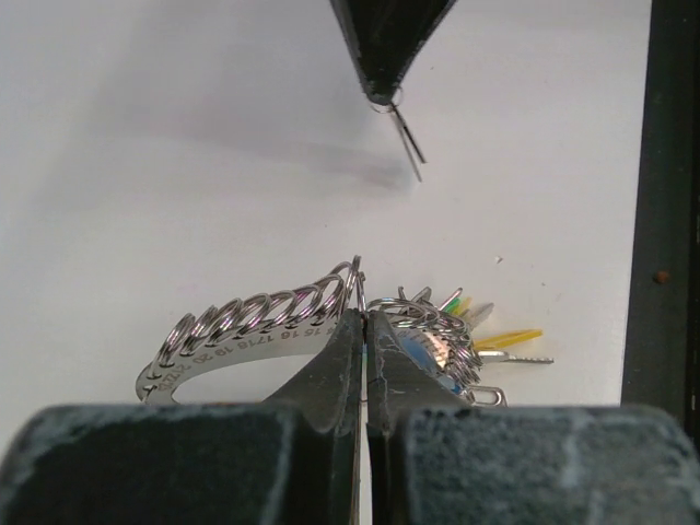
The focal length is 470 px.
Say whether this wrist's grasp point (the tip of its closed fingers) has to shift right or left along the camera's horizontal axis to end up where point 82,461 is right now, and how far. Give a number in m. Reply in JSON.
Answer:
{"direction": "left", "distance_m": 0.023}

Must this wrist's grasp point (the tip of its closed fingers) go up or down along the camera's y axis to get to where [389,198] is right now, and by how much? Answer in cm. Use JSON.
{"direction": "up", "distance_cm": 5.9}

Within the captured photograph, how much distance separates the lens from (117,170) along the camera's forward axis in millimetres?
357

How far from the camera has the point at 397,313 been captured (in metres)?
0.169

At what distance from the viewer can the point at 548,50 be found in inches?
12.46

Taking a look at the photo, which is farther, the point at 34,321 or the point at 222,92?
the point at 222,92

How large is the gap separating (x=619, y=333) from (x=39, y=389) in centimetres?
33.6

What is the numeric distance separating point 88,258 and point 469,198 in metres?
0.258

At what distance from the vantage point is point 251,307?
0.144 m

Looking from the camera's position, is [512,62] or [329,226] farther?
[512,62]

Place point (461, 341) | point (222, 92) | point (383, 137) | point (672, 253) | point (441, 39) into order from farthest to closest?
point (222, 92)
point (441, 39)
point (383, 137)
point (672, 253)
point (461, 341)

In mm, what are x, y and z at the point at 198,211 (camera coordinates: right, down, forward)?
(-102, -34, 325)

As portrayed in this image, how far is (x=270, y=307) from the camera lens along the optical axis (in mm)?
145

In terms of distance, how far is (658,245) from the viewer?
0.260 metres

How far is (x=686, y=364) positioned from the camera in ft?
0.749

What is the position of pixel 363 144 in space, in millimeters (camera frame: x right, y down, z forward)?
(10, -79, 318)

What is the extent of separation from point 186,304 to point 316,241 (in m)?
0.090

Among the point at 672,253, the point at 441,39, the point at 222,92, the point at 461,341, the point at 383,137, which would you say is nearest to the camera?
the point at 461,341

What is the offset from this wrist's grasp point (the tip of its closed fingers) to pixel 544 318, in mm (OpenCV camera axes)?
(98, 11, 96)

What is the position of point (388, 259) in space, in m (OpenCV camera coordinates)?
(0.023, -0.002, 0.279)

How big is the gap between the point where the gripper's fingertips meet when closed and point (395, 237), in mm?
141

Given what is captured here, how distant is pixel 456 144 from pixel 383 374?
0.785ft

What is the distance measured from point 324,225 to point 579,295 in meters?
0.154

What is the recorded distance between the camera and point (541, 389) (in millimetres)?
231

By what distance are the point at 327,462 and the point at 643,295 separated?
262 millimetres

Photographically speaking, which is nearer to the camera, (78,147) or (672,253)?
(672,253)

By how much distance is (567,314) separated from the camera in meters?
0.243
